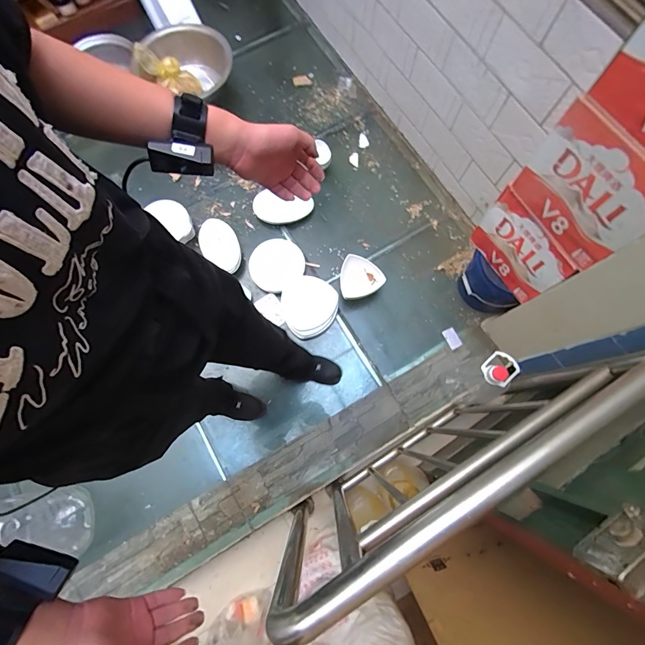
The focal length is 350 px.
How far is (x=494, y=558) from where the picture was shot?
116.1cm

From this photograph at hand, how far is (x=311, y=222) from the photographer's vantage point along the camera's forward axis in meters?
1.58

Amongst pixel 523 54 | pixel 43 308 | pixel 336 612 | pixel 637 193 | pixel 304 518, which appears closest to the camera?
pixel 43 308

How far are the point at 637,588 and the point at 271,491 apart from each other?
1082mm

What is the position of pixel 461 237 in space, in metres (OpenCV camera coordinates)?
(0.613, -0.376, 1.560)

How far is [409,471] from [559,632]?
1.749 ft

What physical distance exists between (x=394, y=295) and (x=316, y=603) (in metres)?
1.16

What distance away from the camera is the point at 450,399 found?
1.38m

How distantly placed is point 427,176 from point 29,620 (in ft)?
5.84

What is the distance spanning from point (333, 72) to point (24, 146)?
6.597ft

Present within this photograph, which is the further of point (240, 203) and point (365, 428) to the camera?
point (240, 203)

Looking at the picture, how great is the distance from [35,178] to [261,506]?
130.0 centimetres

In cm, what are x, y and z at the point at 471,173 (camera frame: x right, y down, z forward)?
(60.7, -60.7, 143.9)

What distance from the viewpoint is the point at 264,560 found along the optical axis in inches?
53.09

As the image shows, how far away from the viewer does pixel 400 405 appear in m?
1.37

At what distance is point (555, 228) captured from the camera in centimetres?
91.1

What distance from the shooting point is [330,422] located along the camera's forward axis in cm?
135.6

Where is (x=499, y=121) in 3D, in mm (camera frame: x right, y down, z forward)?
(592, -671, 1185)

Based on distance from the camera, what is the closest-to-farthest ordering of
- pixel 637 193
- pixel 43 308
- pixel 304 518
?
pixel 43 308 < pixel 637 193 < pixel 304 518

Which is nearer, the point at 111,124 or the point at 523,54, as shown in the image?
the point at 111,124

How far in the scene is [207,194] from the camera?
5.367ft

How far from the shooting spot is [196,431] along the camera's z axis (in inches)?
53.93

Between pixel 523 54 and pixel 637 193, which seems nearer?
pixel 637 193
